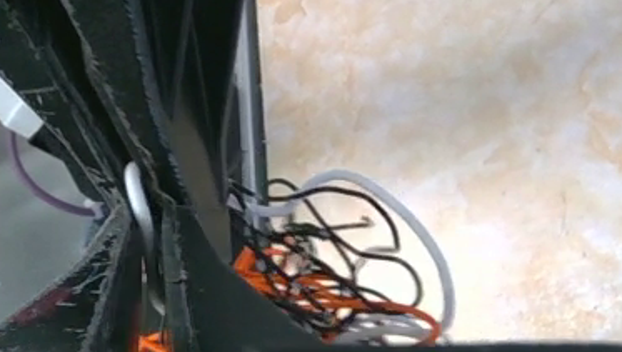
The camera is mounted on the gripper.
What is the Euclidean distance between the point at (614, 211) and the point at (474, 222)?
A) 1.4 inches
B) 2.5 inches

B

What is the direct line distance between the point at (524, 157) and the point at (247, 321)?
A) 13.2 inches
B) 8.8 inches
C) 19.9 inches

A

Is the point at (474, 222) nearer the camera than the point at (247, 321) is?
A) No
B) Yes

A

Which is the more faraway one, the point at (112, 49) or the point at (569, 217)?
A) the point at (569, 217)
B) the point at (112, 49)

A

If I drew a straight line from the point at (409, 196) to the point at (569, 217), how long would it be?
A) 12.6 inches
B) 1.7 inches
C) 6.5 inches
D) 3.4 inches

D

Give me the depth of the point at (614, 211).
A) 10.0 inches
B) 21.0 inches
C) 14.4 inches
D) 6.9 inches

C

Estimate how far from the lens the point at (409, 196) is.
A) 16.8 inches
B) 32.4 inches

A

